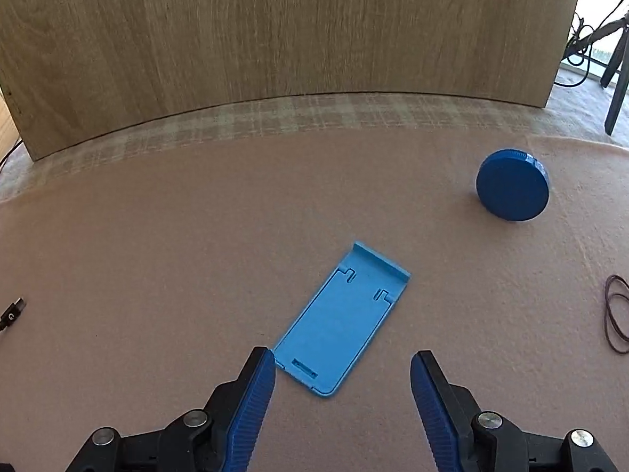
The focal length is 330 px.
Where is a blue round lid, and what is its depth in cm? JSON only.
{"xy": [513, 192], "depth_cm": 18.5}
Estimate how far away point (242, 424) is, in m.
0.078
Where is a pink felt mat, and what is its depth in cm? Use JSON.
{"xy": [182, 236], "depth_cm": 18.4}
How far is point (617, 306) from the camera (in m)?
0.183
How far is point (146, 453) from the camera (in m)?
0.063
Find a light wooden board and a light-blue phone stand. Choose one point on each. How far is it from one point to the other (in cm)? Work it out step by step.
Light wooden board: at (277, 12), depth ~ 18.4 cm
Light-blue phone stand: at (344, 325), depth ~ 16.2 cm
Difference across the image ~ 22.3 cm
Depth difference = 18.4 - 16.2 = 2.2 cm
Total distance = sqrt(difference across the image**2 + depth difference**2) = sqrt(22.3**2 + 2.2**2) = 22.4 cm
